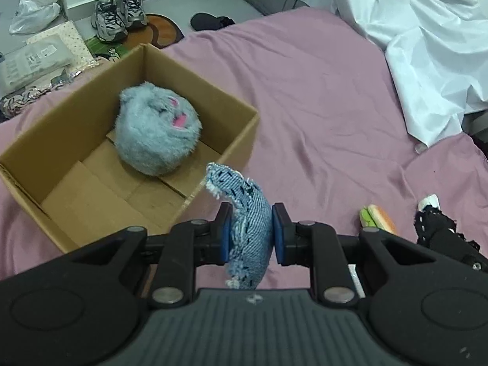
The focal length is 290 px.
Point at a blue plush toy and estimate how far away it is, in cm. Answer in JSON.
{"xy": [157, 126], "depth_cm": 26.0}
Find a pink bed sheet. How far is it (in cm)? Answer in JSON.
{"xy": [334, 148], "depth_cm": 39.0}
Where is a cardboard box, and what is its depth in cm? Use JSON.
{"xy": [65, 172], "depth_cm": 27.2}
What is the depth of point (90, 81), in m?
0.245
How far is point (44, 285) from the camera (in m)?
0.052
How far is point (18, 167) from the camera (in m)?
0.200
